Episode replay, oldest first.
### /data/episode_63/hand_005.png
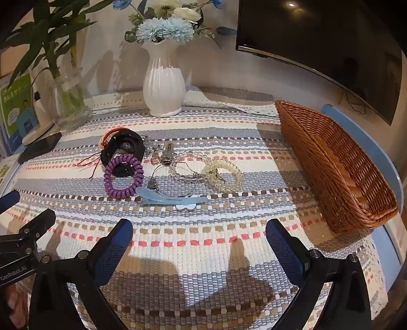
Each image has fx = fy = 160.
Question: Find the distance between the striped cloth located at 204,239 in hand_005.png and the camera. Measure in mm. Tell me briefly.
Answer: About 141 mm.

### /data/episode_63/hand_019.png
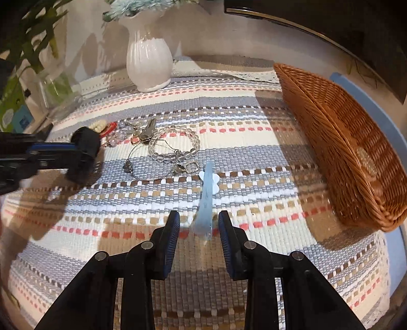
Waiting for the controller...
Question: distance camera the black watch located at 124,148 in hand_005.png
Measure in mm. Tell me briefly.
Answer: Maybe 221 mm.

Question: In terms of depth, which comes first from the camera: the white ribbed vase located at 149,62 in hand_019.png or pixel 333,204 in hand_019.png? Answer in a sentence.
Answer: Pixel 333,204 in hand_019.png sits closer.

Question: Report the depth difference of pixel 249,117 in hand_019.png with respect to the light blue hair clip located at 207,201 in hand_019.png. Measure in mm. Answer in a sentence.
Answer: Pixel 249,117 in hand_019.png is 78 mm farther back.

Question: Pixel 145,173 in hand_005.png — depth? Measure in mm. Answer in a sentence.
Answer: The depth is 203 mm.

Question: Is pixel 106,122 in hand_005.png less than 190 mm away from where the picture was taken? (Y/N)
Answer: N

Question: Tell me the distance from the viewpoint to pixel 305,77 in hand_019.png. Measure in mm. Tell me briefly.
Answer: Roughly 221 mm from the viewpoint.

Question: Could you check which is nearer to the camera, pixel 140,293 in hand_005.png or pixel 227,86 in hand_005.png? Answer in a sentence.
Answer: It's pixel 140,293 in hand_005.png.

